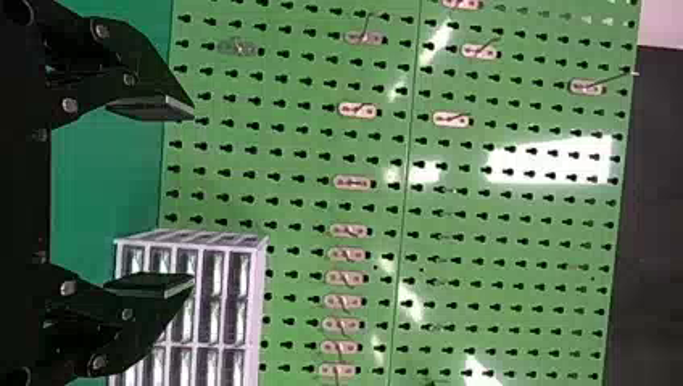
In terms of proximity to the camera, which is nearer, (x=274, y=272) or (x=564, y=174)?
(x=274, y=272)

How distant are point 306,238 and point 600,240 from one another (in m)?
0.657

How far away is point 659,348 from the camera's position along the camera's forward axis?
34.47 inches

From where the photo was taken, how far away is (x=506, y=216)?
783 mm

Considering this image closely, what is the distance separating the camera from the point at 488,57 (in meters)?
0.741

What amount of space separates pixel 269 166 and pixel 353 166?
0.172m

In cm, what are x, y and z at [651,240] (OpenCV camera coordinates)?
(77.2, 11.2, 85.5)

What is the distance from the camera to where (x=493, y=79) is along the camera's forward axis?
765mm

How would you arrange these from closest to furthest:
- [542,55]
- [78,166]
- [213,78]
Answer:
[78,166] → [213,78] → [542,55]

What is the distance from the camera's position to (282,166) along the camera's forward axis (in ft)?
2.333

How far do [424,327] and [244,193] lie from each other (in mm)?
485

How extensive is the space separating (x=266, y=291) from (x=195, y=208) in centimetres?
22.4

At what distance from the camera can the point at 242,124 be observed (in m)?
0.701

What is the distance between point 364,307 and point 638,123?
2.619ft

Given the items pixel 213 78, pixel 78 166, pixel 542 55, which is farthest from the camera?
pixel 542 55

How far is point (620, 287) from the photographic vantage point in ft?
2.809

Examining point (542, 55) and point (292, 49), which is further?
point (542, 55)

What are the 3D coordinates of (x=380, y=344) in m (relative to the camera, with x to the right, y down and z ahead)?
(0.086, 0.321, 0.743)

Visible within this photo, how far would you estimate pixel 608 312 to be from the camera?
0.785 meters

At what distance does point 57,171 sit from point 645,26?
1203 mm

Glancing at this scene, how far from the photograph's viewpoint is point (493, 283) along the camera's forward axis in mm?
783

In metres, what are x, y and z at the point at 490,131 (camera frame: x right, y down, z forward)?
(0.323, -0.139, 0.746)
